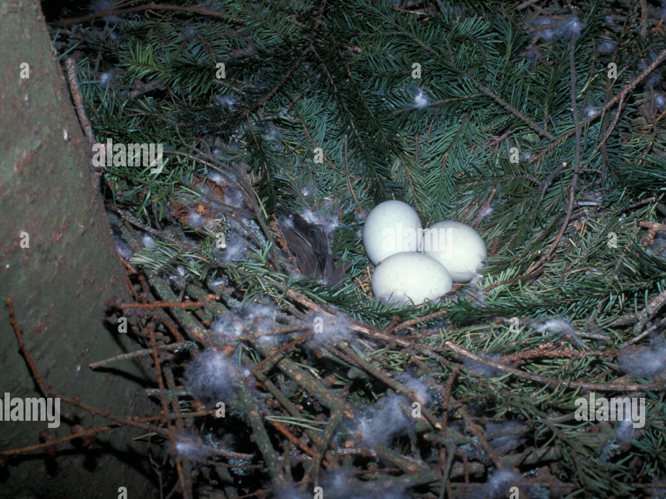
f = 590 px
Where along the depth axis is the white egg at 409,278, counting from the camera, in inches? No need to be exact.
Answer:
17 in.
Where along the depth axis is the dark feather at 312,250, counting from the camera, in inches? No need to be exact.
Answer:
19 in.
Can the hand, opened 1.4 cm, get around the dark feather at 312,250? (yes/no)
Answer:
No.
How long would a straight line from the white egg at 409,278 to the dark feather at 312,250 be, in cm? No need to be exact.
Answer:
10 cm.
